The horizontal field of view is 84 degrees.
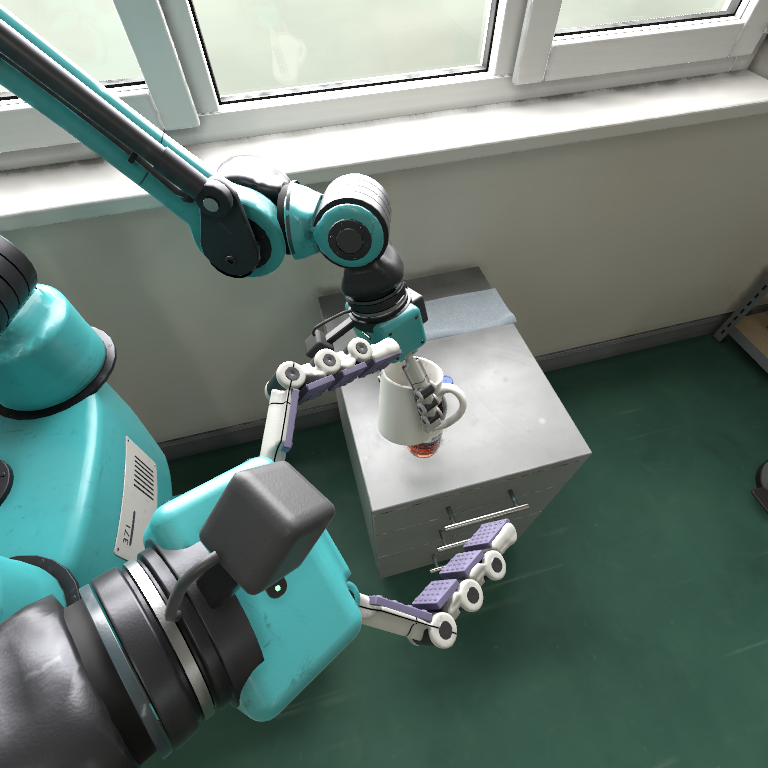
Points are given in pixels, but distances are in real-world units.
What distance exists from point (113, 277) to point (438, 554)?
100.4 cm

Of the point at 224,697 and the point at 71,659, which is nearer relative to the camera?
the point at 71,659

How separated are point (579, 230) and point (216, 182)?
1.062 metres

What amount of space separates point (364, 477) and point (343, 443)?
719 millimetres

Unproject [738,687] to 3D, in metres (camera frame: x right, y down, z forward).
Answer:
(0.886, 0.759, 1.062)

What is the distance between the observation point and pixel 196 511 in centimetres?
15.5

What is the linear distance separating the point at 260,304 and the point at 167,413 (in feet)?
1.654

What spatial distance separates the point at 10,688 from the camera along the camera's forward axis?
0.375 ft

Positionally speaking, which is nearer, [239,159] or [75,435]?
[239,159]

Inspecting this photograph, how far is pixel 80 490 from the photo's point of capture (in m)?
0.510

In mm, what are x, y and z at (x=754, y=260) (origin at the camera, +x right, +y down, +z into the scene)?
(1250, -417, 1432)

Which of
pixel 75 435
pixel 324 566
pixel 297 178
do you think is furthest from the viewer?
pixel 297 178

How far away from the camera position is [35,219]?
69.6 centimetres

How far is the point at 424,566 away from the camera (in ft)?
4.057

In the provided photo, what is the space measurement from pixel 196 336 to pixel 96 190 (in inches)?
15.89

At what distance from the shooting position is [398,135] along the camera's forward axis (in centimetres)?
81.3

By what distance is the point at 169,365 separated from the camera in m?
1.116

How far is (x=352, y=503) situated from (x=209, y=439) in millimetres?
521

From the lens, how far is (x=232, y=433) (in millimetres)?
1416

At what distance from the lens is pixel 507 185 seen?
0.949m

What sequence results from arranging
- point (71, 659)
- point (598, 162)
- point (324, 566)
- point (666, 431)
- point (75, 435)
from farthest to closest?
point (666, 431) > point (598, 162) > point (75, 435) > point (324, 566) > point (71, 659)

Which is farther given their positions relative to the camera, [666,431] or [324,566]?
[666,431]

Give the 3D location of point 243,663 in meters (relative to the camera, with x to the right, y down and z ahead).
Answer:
(-0.046, 0.092, 0.140)
